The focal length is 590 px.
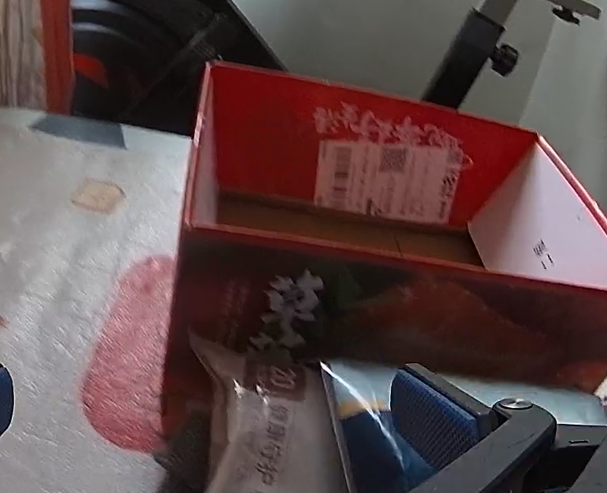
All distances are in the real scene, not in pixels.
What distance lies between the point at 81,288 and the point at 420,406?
32.4cm

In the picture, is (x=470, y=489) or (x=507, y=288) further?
(x=507, y=288)

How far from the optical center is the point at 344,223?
1.712ft

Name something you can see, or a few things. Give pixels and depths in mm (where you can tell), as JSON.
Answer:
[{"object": "grey packet", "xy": [270, 456], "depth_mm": 242}, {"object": "red box", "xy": [407, 252]}]

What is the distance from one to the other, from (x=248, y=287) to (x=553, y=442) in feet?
0.70

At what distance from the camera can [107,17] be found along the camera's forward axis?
0.86 metres

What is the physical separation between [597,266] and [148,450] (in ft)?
1.07

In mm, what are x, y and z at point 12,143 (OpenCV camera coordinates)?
(-282, -101, 518)

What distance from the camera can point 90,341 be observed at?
358 millimetres

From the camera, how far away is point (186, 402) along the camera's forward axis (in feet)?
1.12

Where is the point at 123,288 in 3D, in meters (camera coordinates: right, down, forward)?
(-0.128, 0.031, 0.403)

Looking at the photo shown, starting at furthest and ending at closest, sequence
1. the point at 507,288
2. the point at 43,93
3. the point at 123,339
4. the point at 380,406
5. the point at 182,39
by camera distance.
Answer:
the point at 182,39 > the point at 43,93 > the point at 123,339 > the point at 507,288 > the point at 380,406

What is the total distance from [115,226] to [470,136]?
12.30 inches

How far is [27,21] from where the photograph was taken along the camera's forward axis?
628 millimetres

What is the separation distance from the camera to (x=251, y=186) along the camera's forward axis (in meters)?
0.51

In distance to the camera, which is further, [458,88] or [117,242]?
[458,88]

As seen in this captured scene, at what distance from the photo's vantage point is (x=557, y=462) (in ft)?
0.29

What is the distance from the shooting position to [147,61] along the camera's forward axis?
2.967 ft
